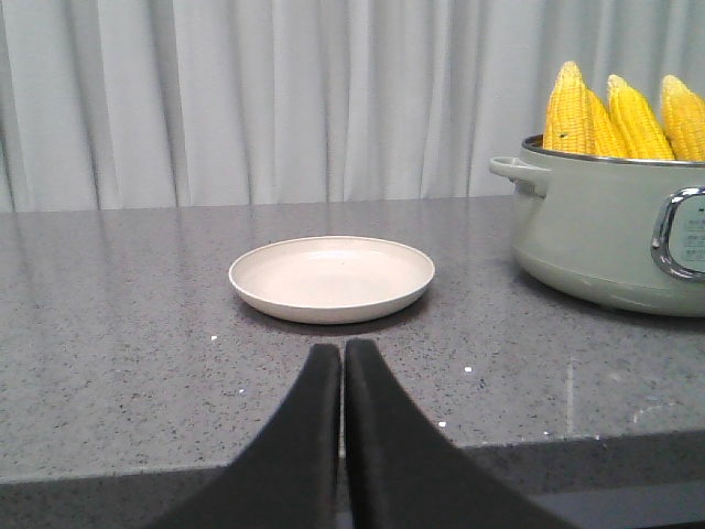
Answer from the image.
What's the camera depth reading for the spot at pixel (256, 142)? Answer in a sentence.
The spot at pixel (256, 142) lies at roughly 90.2cm from the camera.
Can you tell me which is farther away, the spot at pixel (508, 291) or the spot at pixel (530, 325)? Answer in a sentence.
Of the spot at pixel (508, 291) and the spot at pixel (530, 325), the more remote from the camera is the spot at pixel (508, 291).
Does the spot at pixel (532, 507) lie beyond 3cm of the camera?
yes
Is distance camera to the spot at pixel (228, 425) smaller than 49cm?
yes
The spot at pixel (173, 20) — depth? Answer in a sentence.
From the lens, the spot at pixel (173, 20) is about 83.0cm away.
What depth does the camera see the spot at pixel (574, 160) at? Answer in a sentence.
Along the camera's viewing axis, the spot at pixel (574, 160) is 45.6cm out.
